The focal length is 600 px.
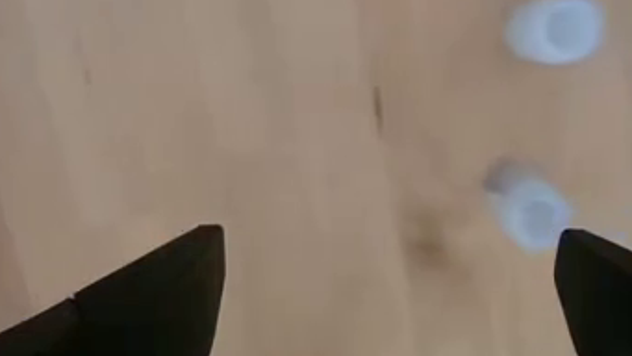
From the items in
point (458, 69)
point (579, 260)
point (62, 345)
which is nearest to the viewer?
point (62, 345)

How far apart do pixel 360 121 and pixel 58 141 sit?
0.596 feet

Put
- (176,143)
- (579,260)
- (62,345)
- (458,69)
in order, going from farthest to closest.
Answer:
(176,143) > (458,69) > (579,260) > (62,345)

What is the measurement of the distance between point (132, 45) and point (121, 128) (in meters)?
0.050

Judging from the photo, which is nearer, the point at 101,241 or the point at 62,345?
the point at 62,345

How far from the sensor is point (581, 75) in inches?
13.01

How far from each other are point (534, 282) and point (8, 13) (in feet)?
1.145

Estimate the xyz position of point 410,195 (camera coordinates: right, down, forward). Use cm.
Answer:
(5.6, 1.0, 35.3)

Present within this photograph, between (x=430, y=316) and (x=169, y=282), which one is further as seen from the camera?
(x=430, y=316)

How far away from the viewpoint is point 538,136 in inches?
13.37

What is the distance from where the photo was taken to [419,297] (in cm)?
36.6

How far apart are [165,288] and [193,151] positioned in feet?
0.929

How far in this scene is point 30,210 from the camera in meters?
0.375

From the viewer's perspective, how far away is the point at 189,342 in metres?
0.091

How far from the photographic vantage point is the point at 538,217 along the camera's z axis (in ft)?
0.958

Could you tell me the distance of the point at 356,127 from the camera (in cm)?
34.7

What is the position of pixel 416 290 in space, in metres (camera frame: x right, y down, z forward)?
(0.061, 0.068, 0.365)

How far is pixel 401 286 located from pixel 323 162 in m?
0.090

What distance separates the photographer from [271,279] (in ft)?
1.219

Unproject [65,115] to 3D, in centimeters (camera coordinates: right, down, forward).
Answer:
(-14.9, -3.7, 36.0)

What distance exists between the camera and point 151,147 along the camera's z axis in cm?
36.0

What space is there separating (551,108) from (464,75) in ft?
0.176
